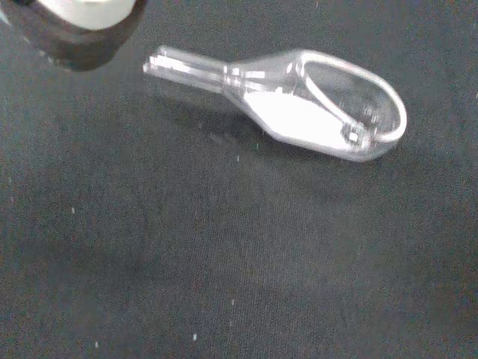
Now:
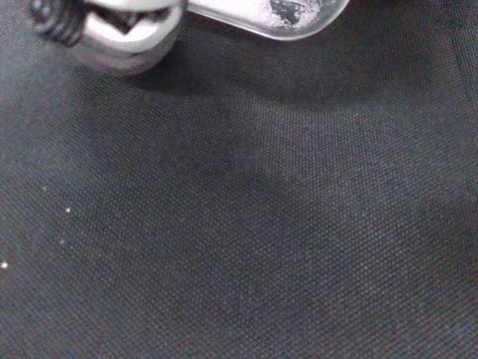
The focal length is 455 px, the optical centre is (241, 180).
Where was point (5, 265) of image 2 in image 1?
[194, 338]
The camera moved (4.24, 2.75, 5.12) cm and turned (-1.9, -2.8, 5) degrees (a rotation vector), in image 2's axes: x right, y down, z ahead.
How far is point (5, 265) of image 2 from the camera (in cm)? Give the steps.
Same point in image 1: (194, 338)
Lens distortion: small
Without the rotation = (194, 338) rotated by (1.9, 2.8, -5) degrees = (230, 323)
Parallax in x = 230 - 5 = 225 px
Pixels from centre = 230 - 241 = -11 px
Depth = (focal length * move right - pixels from centre * move ahead) / parallax = (455 * 4.24 - (-11) * 5.12) / 225 = (1929.2 - (-56.32)) / 225 = 1985.52 / 225 = 8.8 cm
